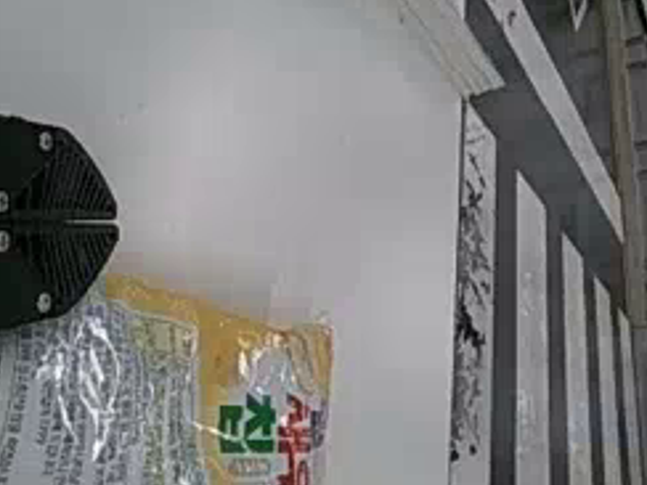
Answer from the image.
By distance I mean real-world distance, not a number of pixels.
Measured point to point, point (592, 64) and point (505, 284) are 3.91 m apart.
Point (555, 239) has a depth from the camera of 3.85 m.
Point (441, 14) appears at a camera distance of 0.53 m.
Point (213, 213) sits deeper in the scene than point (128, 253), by 0.05 m.
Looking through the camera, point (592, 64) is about 5.79 m away.
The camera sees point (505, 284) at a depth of 2.93 m.
